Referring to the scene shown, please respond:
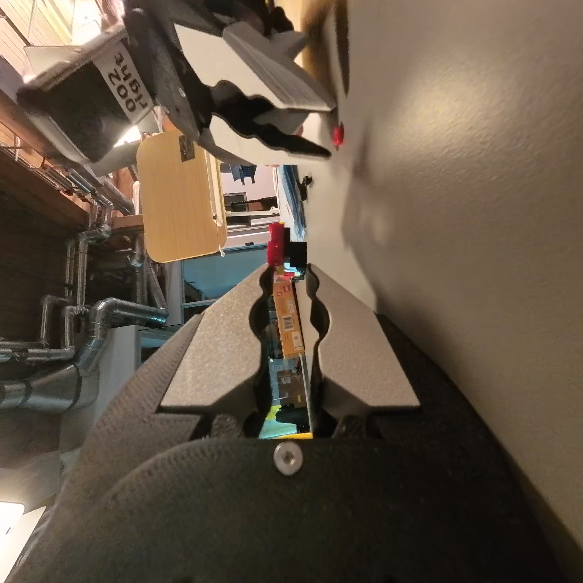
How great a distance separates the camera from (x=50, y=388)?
213.6 cm

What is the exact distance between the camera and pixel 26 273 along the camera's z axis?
235.5cm

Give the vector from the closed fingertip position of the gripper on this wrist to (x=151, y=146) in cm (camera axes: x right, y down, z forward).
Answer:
(-37.5, -37.2, 50.3)

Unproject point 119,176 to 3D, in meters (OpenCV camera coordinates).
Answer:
(-2.553, -1.698, 3.624)

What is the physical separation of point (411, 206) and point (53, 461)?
10.238 feet

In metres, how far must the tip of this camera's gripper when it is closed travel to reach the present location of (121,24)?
0.22

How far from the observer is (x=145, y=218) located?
0.66 meters

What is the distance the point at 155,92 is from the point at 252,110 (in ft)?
0.29

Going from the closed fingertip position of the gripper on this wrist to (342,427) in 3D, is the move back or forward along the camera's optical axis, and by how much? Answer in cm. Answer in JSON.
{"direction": "back", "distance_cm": 9.3}

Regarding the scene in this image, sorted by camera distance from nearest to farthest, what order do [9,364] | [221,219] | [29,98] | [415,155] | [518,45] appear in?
[518,45], [415,155], [29,98], [221,219], [9,364]

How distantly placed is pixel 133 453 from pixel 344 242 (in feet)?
0.46

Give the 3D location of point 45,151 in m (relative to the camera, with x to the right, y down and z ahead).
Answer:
(-2.336, -1.333, 2.322)

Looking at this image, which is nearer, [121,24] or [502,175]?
[502,175]

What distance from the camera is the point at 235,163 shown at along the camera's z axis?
20.0 cm

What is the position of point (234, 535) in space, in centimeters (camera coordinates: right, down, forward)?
(-0.9, 4.0, 4.1)

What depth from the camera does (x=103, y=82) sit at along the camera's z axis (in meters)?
0.17

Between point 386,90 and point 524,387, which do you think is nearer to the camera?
point 524,387

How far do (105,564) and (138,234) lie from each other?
3937mm

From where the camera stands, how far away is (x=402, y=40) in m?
0.07

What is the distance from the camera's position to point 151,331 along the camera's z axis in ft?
9.96

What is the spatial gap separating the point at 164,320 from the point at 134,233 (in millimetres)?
1246

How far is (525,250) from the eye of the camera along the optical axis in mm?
47

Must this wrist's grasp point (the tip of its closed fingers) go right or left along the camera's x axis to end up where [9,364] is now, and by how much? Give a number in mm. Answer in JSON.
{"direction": "left", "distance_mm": 2285}

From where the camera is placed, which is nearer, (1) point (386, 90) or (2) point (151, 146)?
(1) point (386, 90)

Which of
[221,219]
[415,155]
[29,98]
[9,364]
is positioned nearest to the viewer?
[415,155]

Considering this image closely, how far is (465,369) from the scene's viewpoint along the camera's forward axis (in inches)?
2.60

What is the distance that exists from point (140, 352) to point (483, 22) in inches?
130.76
